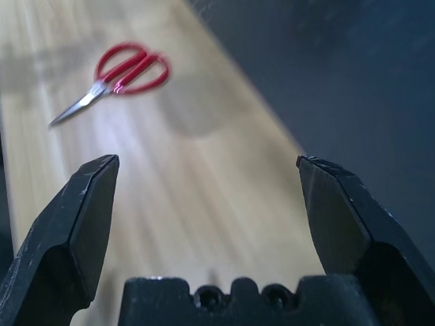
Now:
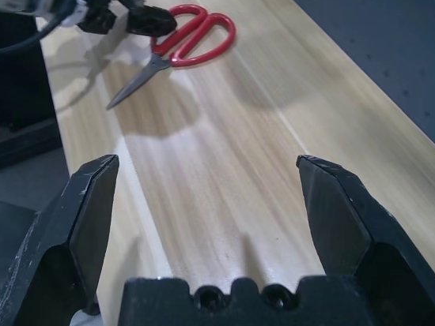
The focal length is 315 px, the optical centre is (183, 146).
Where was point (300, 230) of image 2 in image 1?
[205, 239]
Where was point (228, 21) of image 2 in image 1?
[165, 60]
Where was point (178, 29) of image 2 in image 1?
[121, 62]
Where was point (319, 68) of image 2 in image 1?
[235, 105]
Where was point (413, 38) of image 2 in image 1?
[298, 89]
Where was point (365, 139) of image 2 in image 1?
[264, 166]
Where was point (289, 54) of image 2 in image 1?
[213, 92]
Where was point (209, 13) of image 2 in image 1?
[150, 51]
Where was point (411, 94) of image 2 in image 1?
[300, 132]
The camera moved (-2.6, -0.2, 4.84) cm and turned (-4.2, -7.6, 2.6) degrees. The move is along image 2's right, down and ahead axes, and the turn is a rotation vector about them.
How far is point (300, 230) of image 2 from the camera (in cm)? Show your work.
In image 1: (205, 239)
Lens distortion: small
Corrected for the turn = (205, 239) rotated by (4.2, 7.6, -2.6) degrees = (251, 214)
Disparity in x = 251 - 300 = -49 px
Pixels from centre = 251 - 183 = 68 px
Depth = (focal length · move right - pixels from centre · move ahead) / disparity = (315 · (-2.6) - 68 · 4.84) / (-49) = (-819 - 329.12) / (-49) = -1148.12 / (-49) = 23.4 cm
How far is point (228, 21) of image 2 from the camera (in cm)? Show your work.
In image 1: (165, 60)
Lens distortion: small
Corrected for the turn = (165, 60) rotated by (4.2, 7.6, -2.6) degrees = (202, 35)
Disparity in x = 202 - 228 = -26 px
Pixels from centre = 202 - 183 = 19 px
Depth = (focal length · move right - pixels from centre · move ahead) / disparity = (315 · (-2.6) - 19 · 4.84) / (-26) = (-819 - 91.96) / (-26) = -910.96 / (-26) = 35.0 cm
